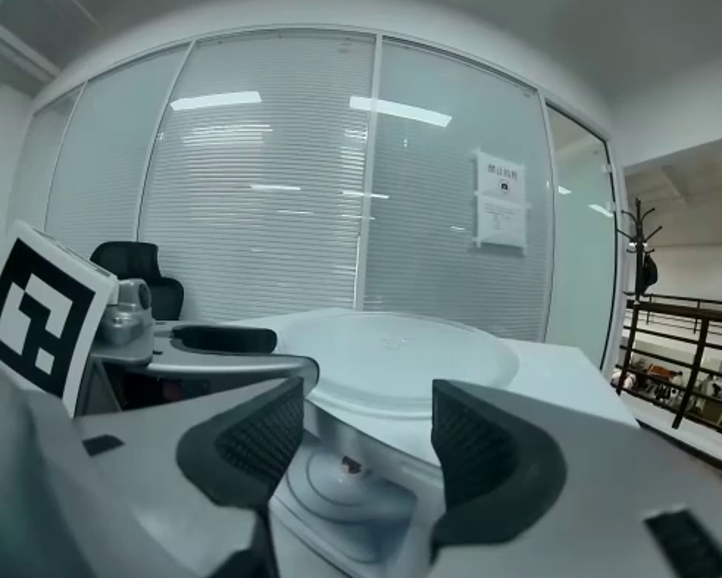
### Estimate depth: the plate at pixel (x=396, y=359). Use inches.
9.0

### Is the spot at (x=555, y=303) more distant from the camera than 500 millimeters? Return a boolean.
true

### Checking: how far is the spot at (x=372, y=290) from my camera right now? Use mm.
905

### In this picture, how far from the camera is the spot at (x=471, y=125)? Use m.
0.853

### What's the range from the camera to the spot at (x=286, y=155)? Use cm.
79.6

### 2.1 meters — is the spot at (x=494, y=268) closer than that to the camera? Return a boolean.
true

